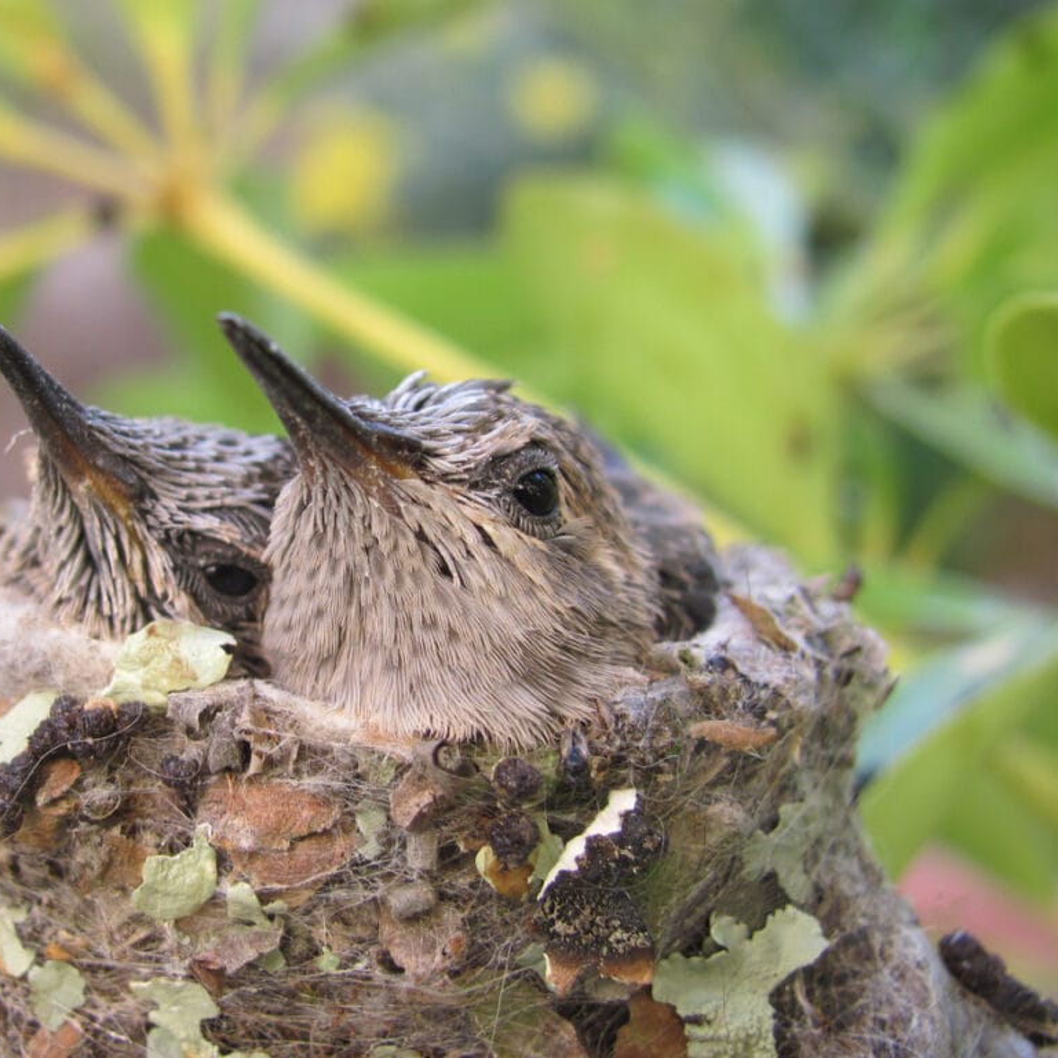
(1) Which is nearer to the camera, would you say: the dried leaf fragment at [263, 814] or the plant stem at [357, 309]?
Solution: The dried leaf fragment.
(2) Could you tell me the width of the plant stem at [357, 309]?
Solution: 0.3 cm.
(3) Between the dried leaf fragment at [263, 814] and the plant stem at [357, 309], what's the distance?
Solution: 5.5 cm.
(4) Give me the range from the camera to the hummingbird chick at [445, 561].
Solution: 8.4 cm.
